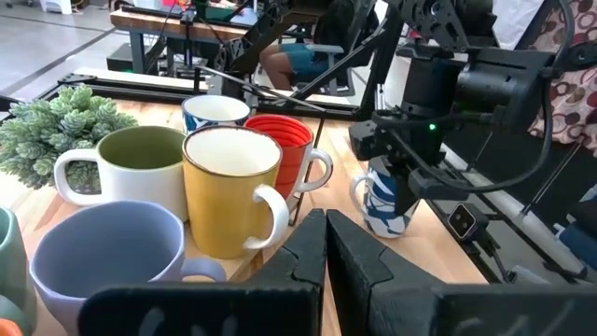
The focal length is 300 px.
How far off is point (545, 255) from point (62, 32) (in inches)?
218.83

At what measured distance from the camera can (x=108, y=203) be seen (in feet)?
0.747

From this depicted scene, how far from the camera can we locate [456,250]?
46.8 cm

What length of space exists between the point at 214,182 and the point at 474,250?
0.418 meters

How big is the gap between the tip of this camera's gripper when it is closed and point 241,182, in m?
0.163

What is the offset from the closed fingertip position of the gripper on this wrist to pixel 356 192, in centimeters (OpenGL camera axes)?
(9.1, -2.1, -43.2)

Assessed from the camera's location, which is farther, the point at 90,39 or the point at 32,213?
the point at 90,39

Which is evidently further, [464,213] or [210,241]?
[464,213]

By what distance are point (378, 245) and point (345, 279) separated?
0.039 feet

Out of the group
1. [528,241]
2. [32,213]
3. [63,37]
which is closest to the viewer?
[32,213]

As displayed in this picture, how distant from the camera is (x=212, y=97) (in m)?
0.413

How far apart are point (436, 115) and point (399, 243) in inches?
8.38

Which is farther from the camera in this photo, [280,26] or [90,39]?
[90,39]

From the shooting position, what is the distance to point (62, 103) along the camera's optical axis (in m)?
0.353

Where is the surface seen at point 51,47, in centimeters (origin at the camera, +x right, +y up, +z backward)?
(-281.3, 139.4, -338.0)

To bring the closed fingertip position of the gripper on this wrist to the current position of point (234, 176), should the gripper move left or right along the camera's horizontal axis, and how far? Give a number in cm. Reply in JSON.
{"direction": "left", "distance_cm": 6.5}

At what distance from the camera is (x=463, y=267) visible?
43.9 centimetres

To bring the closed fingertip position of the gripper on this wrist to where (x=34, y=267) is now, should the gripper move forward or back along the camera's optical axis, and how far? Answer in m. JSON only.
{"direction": "forward", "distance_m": 0.067}

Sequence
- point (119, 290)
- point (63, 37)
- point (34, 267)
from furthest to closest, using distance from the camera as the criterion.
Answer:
1. point (63, 37)
2. point (34, 267)
3. point (119, 290)

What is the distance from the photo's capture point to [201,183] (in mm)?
266

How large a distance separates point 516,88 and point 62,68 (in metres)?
3.798

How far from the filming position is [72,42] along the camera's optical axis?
11.974 ft

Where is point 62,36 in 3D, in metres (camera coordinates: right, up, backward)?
(-2.984, 1.678, -3.754)

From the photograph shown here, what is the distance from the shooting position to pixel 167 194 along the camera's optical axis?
0.307 m

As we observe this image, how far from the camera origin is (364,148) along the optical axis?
346 mm

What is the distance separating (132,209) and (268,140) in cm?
13.9

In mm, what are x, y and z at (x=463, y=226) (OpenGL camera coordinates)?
(258, -89, -477)
